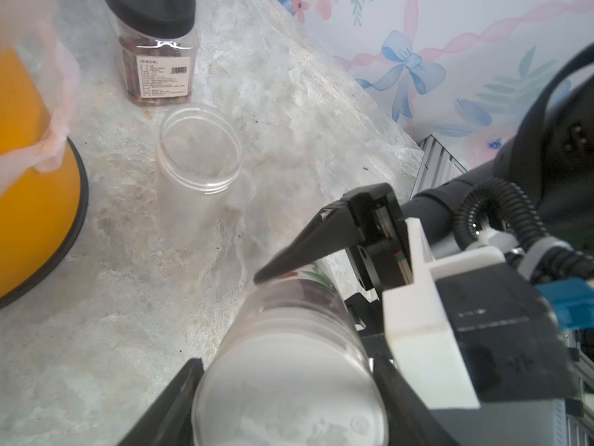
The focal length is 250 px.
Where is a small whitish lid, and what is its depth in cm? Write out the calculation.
Pixel: (285, 391)
Endpoints: (197, 389), (377, 389)
Apparent size = 377 - 197 = 180 px
True size: about 5.6 cm
Depth = focal length * true size / apparent size = 250 * 5.6 / 180 = 7.8 cm
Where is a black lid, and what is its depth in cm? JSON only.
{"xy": [164, 19], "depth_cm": 24.0}
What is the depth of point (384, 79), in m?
0.569
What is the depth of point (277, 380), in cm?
7.8
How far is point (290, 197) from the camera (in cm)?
38.2
